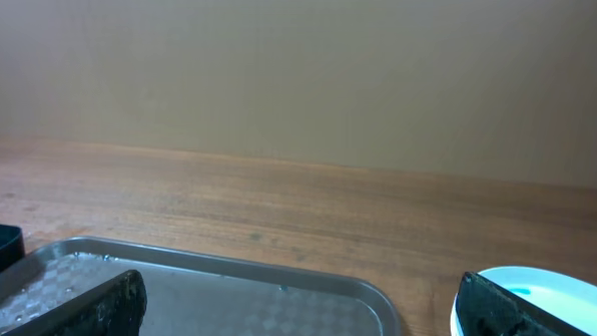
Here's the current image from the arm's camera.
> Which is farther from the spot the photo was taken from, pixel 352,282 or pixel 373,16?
pixel 373,16
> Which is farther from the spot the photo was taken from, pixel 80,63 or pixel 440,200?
pixel 80,63
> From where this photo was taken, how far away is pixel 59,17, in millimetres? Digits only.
621
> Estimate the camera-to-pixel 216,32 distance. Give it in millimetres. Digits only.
570
